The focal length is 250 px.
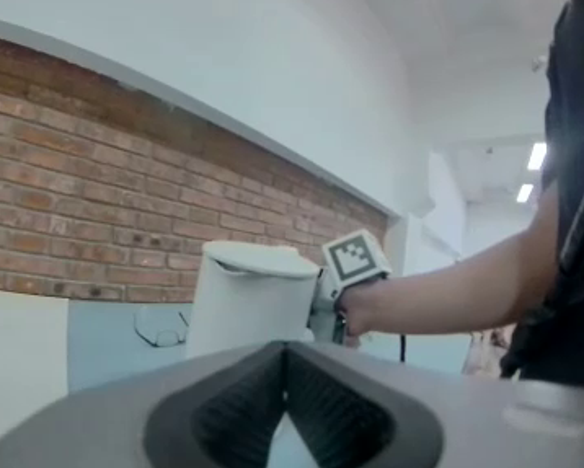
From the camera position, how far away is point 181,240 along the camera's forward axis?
2.675 feet

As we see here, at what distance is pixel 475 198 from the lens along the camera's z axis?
4968 millimetres

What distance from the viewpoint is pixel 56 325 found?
0.392m

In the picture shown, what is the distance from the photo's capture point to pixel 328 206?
4.843 ft

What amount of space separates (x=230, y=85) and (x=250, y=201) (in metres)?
0.473

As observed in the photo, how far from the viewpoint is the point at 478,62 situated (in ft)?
5.640

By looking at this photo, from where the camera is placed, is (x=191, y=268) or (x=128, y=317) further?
(x=191, y=268)

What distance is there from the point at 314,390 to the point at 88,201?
0.794 m

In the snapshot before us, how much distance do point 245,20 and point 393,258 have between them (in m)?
2.039

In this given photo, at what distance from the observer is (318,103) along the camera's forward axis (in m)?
1.159

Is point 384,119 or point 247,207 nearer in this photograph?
point 247,207

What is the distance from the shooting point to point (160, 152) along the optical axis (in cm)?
74.1

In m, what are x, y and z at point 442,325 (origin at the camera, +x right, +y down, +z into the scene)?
(0.182, 0.110, 0.267)

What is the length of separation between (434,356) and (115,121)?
1238mm

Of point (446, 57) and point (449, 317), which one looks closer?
point (449, 317)

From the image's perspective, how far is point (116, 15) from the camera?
1.520 feet

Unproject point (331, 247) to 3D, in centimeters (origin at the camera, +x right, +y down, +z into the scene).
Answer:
(5.7, 1.9, 35.0)

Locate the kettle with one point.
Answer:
[248, 295]
